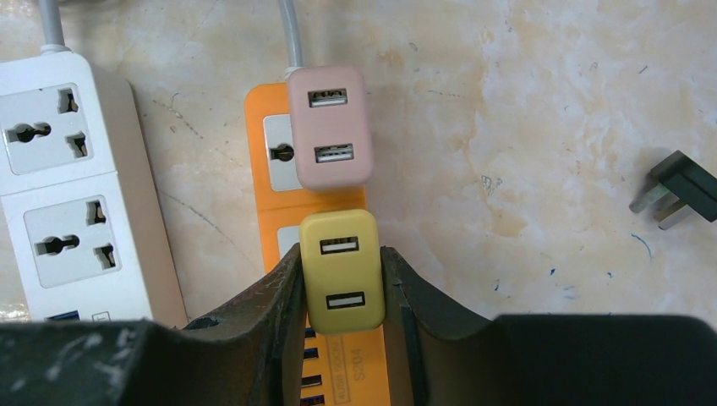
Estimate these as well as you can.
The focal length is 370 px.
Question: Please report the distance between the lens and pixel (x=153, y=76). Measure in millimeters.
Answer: approx. 191 millimeters

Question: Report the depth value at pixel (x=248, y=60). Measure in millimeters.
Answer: approx. 195 millimeters

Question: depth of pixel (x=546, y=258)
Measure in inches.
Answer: approx. 8.1 inches

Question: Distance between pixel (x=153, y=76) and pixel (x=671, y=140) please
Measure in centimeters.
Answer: approx. 29.7 centimeters

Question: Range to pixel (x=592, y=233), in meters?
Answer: approx. 0.210 meters

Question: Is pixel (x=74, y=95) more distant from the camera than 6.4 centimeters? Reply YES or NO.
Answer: YES

